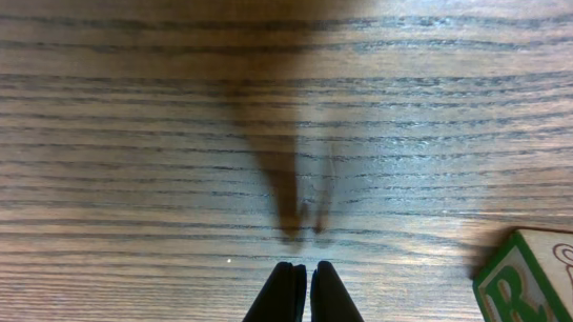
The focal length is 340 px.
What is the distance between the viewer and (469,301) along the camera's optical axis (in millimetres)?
117

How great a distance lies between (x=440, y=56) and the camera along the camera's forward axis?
62mm

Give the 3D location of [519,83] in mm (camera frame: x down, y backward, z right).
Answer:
(-15, -64, 45)

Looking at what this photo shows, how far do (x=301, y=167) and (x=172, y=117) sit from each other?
31mm

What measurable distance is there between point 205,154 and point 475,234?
0.250 ft

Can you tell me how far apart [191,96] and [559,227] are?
0.331 feet

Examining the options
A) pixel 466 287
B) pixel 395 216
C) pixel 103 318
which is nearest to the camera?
pixel 395 216

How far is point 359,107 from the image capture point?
70 millimetres

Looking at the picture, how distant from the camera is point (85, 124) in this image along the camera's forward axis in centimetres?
7.7

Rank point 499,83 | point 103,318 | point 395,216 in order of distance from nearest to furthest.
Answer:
point 499,83 → point 395,216 → point 103,318

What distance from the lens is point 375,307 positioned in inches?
4.83

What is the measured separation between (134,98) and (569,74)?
0.282 ft

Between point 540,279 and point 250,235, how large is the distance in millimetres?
75

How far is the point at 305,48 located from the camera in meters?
0.063

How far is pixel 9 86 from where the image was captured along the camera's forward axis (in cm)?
7.2

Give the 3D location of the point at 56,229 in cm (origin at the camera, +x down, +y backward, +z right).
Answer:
(2.1, -10.3, -6.9)

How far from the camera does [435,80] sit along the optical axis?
2.56 inches

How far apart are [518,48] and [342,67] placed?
32mm

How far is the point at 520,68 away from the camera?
0.205 ft

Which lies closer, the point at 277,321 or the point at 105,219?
the point at 277,321

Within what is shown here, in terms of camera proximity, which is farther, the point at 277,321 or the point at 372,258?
the point at 372,258

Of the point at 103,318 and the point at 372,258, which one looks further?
the point at 103,318

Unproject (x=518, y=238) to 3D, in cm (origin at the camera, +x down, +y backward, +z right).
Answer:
(2.1, -9.1, 6.3)
